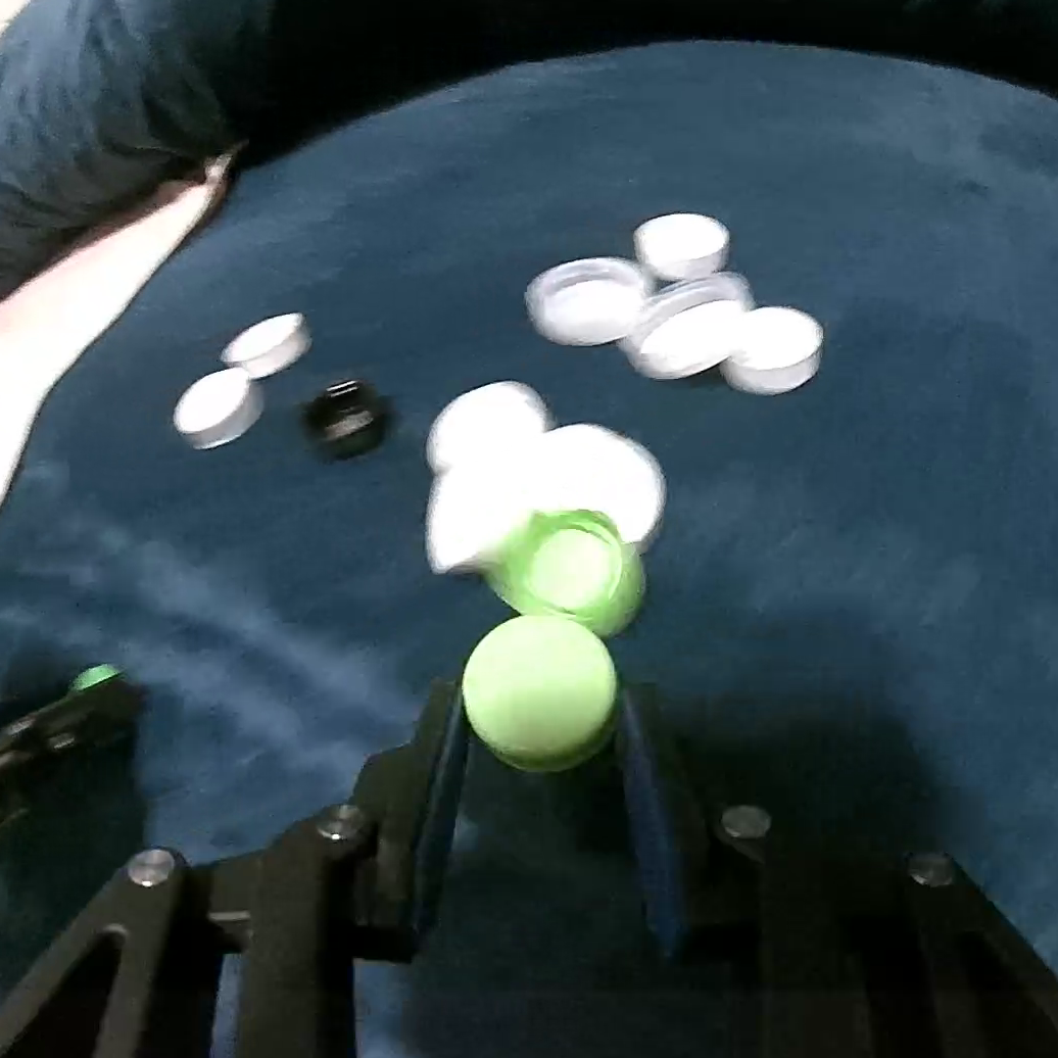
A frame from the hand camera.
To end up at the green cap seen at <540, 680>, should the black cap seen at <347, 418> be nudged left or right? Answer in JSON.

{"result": "right"}

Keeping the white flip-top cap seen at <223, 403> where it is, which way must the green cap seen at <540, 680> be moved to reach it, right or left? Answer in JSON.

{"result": "left"}

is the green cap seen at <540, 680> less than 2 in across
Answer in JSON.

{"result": true}

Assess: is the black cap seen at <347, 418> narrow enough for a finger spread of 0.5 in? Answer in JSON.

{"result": false}

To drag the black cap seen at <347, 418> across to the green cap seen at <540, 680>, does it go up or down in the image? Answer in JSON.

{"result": "down"}

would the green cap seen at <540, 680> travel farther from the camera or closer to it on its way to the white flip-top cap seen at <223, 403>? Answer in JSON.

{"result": "farther"}

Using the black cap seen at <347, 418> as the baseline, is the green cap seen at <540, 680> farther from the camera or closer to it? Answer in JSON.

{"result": "closer"}

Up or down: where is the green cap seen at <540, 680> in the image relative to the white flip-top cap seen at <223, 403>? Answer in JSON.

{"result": "down"}

